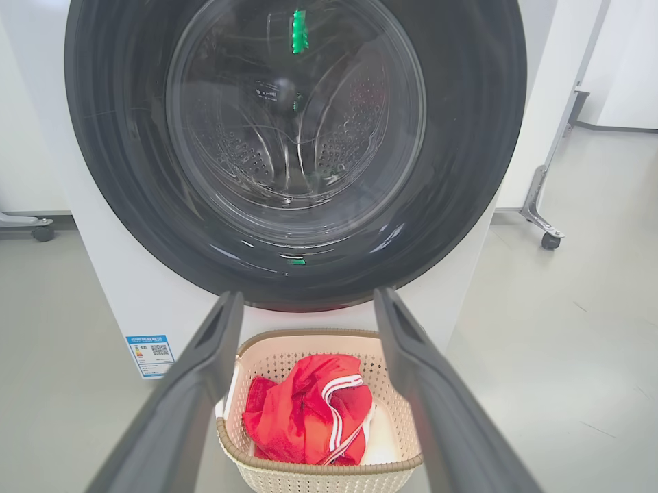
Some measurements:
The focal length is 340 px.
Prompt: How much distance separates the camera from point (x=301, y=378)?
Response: Roughly 47.7 centimeters

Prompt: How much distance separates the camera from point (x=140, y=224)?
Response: Roughly 38.2 centimeters

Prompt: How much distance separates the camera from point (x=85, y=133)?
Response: Roughly 32.7 centimeters

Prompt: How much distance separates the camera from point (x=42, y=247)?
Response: Roughly 90.0 centimeters

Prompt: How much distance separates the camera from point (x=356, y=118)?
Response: Roughly 41.1 centimeters

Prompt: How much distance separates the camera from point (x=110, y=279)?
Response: Roughly 44.9 centimeters

